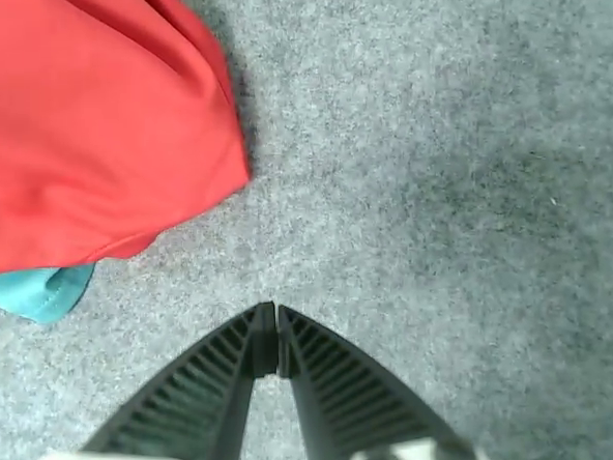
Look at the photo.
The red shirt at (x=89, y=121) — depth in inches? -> 7.4
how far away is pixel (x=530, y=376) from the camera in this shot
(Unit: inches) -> 8.4
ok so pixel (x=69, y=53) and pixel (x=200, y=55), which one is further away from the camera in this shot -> pixel (x=200, y=55)
